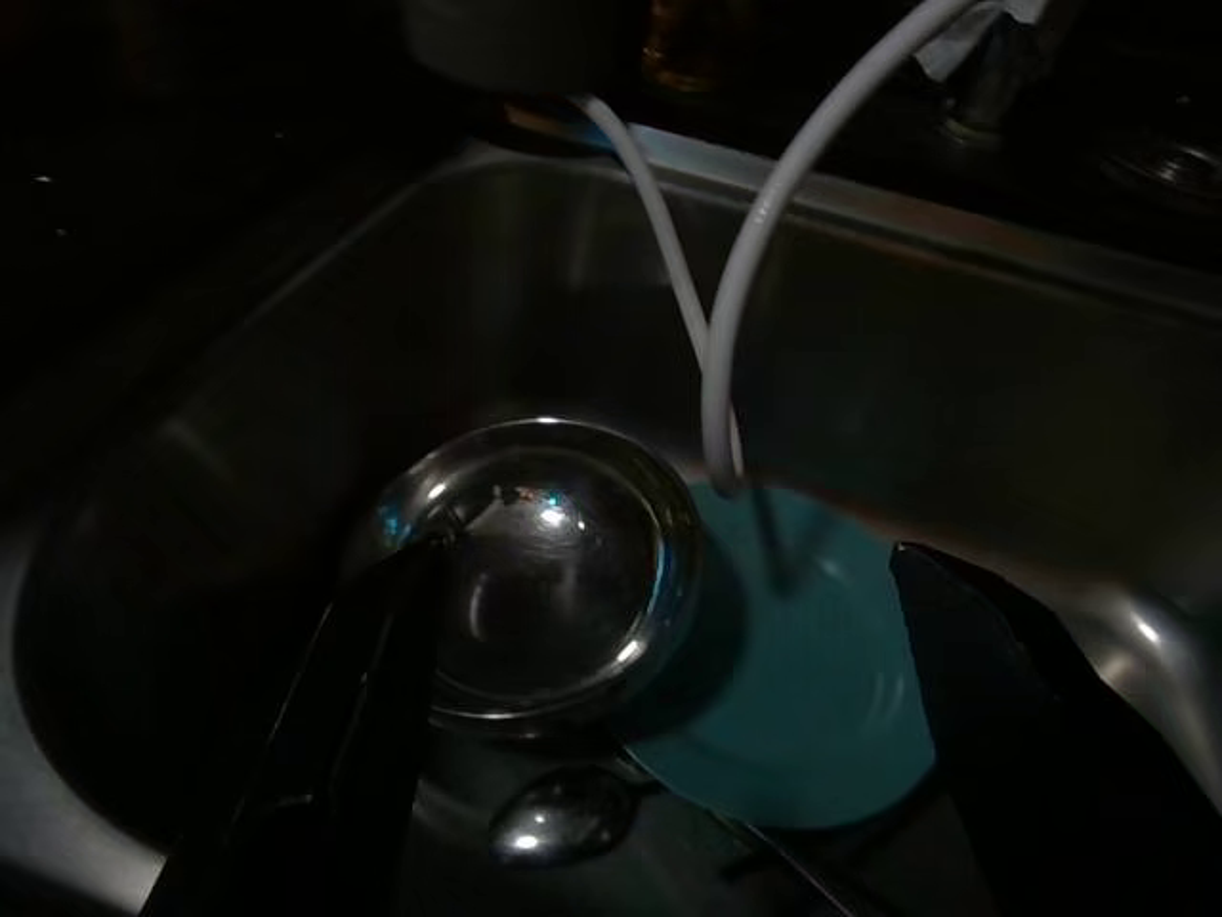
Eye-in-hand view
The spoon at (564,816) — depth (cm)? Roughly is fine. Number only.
37
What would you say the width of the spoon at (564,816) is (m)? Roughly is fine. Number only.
0.04
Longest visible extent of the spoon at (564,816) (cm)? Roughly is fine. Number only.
7
